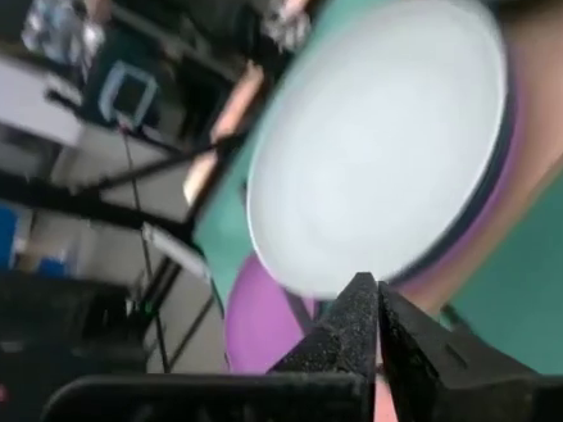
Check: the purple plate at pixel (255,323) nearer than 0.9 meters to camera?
yes
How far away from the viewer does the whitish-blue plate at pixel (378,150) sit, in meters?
About 0.253 meters.
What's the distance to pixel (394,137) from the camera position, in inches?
Approximately 9.7 inches.
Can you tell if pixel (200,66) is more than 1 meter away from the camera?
yes
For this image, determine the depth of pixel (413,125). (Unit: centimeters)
Close to 23.7 centimeters.
